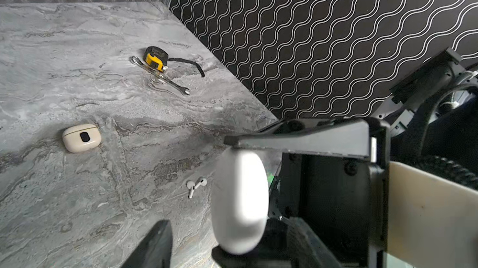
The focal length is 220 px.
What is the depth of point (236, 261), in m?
0.10
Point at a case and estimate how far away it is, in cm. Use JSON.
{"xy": [239, 201], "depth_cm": 9.9}
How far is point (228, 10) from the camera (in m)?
0.82
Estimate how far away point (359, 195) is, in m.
0.13
